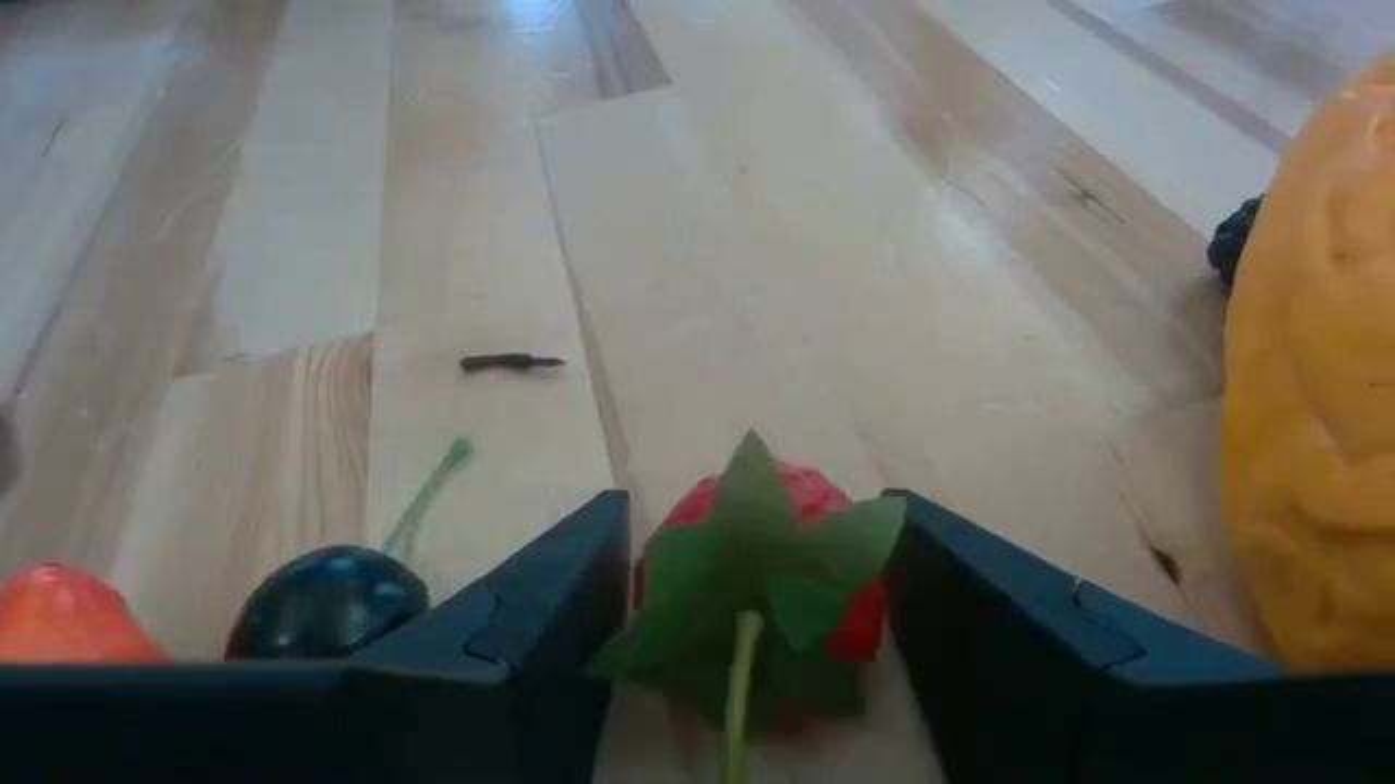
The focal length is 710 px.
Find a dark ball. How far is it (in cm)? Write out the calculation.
Position in the image: (341, 595)
Opposite edges: (247, 602), (428, 602)
Span in the image = 428 - 247 = 181 px
Physical span ≈ 2.4 cm
Depth = focal length · physical span / span in the image = 710 · 2.4 / 181 = 9.4 cm
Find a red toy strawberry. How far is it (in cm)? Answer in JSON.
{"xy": [753, 632], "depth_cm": 8.4}
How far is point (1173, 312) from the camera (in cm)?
13.5
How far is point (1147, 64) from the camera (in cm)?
19.6
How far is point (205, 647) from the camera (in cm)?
10.9
